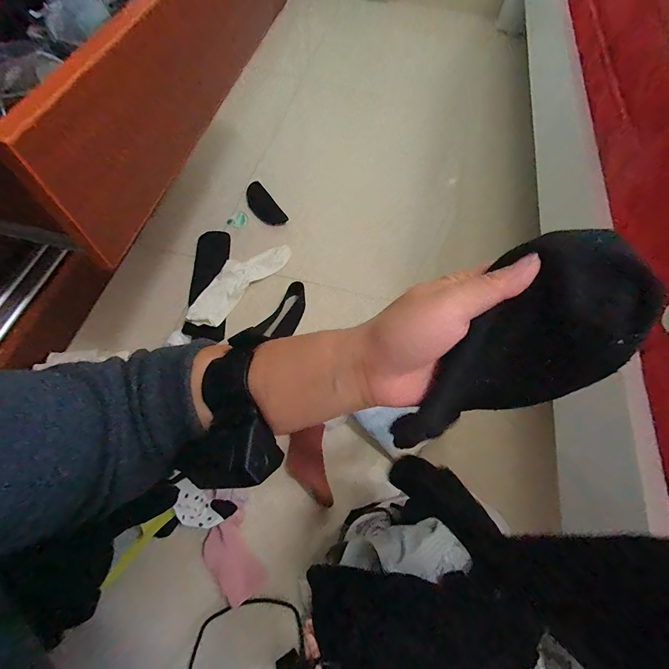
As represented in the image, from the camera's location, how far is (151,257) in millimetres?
822

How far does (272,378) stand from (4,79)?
1.536ft

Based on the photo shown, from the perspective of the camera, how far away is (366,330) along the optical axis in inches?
7.84

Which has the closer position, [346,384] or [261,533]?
[346,384]

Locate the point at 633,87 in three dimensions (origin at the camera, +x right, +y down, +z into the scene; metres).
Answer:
(0.466, -0.384, 0.526)

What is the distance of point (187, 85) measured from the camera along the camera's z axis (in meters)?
0.463

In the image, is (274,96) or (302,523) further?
(274,96)

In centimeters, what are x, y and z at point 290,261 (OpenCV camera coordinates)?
(-10.3, -17.2, 80.0)

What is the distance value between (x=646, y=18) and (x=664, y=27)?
7.5cm

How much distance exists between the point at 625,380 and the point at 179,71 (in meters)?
0.683

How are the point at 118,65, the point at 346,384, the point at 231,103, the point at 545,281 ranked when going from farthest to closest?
1. the point at 231,103
2. the point at 118,65
3. the point at 346,384
4. the point at 545,281

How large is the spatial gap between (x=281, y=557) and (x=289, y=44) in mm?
1714

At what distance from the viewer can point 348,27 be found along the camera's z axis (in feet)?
5.097

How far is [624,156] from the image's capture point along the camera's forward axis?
19.83 inches

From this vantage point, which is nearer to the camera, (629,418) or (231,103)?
(629,418)

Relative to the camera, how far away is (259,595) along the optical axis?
51.9 cm

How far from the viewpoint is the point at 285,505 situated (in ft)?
1.916

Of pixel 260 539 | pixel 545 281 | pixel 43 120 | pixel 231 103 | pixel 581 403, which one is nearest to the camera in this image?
pixel 545 281

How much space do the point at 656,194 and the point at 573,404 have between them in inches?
11.29

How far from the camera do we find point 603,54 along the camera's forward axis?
0.627 m

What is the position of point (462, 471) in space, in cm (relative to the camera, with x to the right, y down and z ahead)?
(21.6, 23.1, 57.0)

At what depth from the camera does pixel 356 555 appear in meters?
0.445

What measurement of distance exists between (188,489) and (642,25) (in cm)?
104.5
